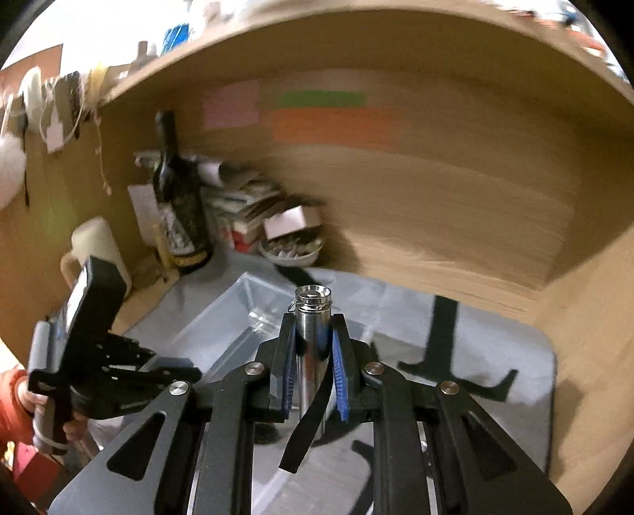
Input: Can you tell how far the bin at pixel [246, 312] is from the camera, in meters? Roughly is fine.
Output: 0.30 meters
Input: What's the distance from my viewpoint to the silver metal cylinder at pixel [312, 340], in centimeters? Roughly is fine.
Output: 11 centimeters
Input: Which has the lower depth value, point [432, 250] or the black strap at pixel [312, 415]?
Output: the black strap at pixel [312, 415]
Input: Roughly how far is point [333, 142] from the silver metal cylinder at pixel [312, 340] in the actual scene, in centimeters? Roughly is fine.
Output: 33 centimeters
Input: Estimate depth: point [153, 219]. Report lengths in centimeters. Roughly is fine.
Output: 41 centimeters
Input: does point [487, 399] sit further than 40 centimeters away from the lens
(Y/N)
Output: N
